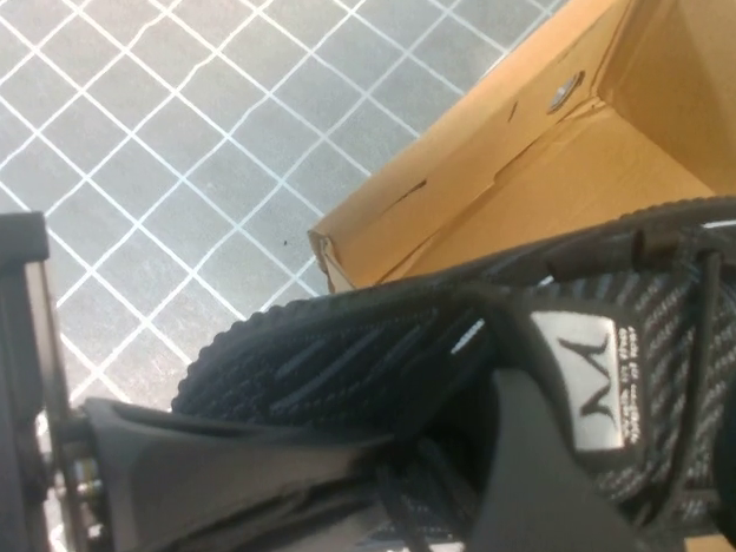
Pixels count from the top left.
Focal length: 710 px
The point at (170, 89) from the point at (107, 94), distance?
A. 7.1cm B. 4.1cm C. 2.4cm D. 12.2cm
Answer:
B
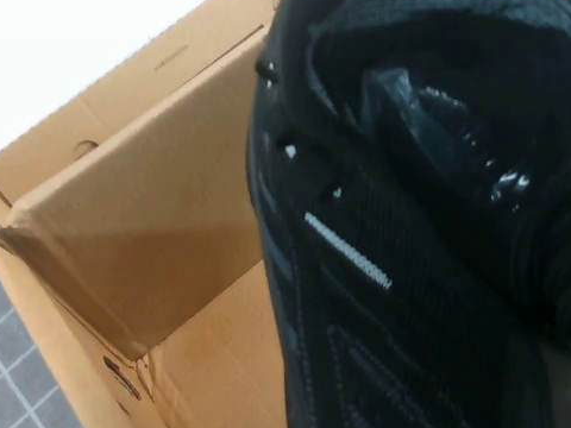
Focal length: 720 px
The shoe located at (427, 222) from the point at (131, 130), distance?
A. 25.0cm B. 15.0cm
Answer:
A
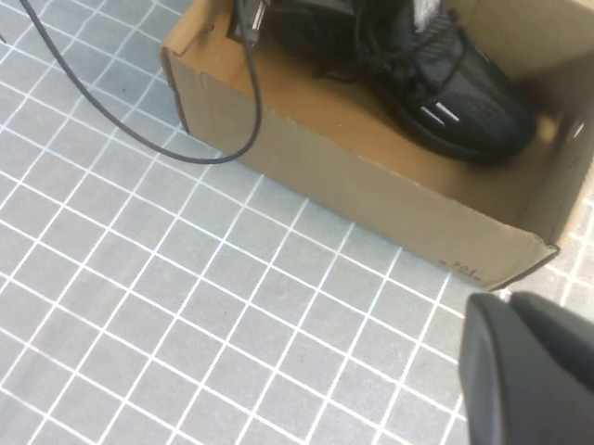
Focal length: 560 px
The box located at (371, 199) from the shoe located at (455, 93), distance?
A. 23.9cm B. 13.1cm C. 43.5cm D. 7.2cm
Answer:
B
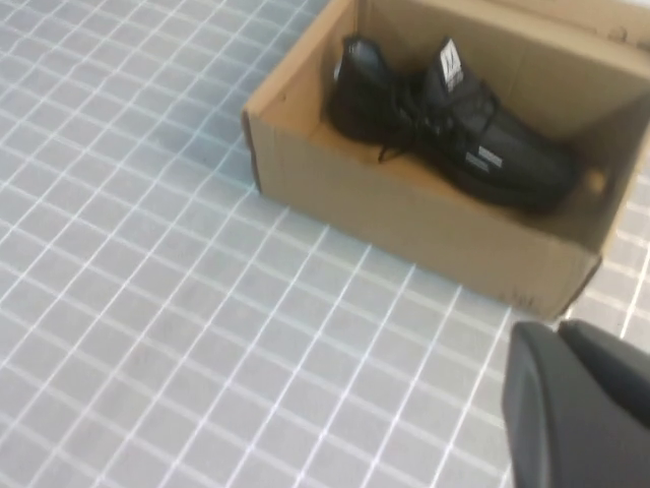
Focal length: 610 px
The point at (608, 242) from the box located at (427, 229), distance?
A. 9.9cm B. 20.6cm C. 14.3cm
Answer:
C
